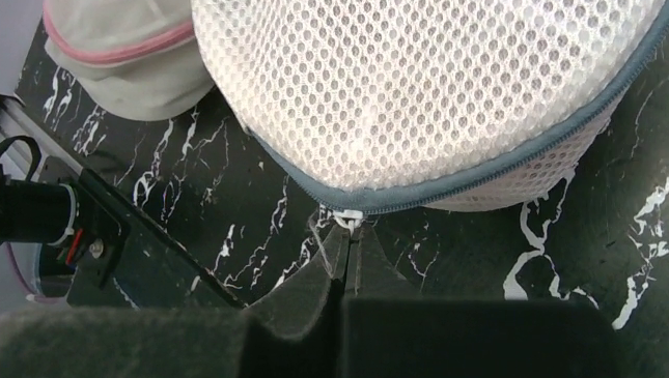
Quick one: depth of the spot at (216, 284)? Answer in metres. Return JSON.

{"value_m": 0.366}

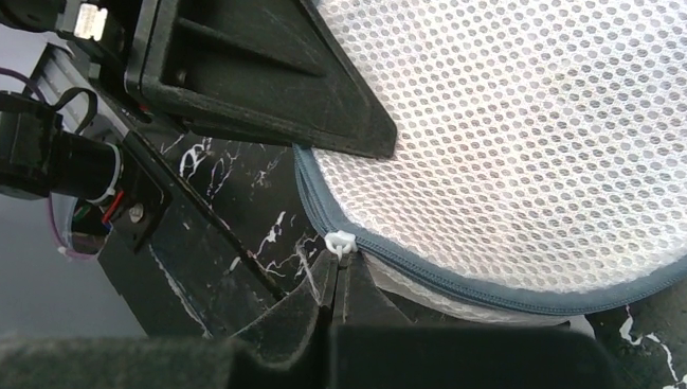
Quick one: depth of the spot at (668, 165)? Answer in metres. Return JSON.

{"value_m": 0.128}

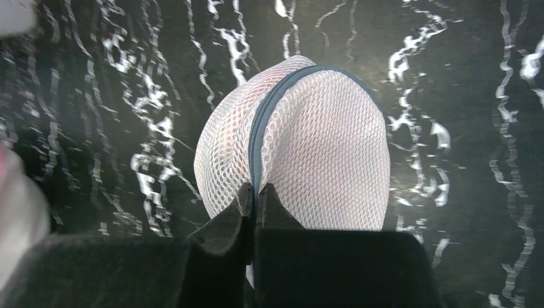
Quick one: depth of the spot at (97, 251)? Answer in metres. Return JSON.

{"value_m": 0.032}

